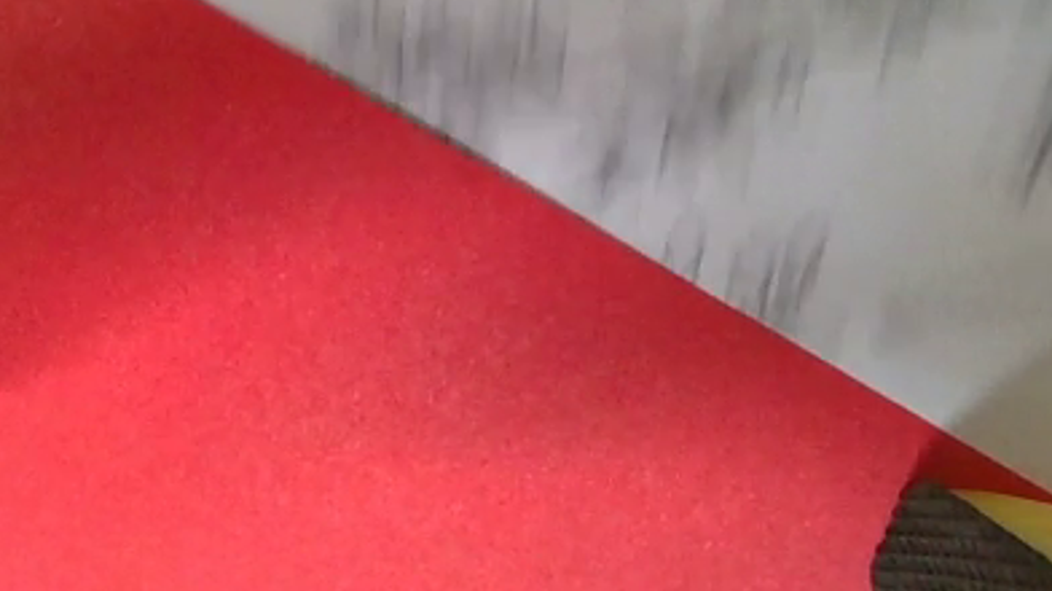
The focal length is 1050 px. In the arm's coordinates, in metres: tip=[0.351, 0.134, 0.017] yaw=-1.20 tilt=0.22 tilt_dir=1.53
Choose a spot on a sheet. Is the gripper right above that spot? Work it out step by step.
Sheet: at (183, 495)
Spot straight below the gripper: (401, 509)
Gap right in the image: about -0.021 m
Gap up in the image: about -0.001 m
Image right, in the arm's axes = (cos(yaw), sin(yaw)) = (cos(-1.20), sin(-1.20)) = (0.362, -0.932)
Image up, in the arm's axes = (-sin(yaw), cos(yaw)) = (0.932, 0.362)
Move = gap right * image right + gap up * image up = -0.021 * (0.362, -0.932) + (-0.001) * (0.932, 0.362) = (-0.009, 0.019) m
Goal = tip + move = (0.351, 0.134) + (-0.009, 0.019) = (0.342, 0.153) m
Distance to move = sqrt((-0.009)^2 + 0.019^2) = 0.021 m
Lined up (within 0.02 m)? 0.021 >= 0.02, so no
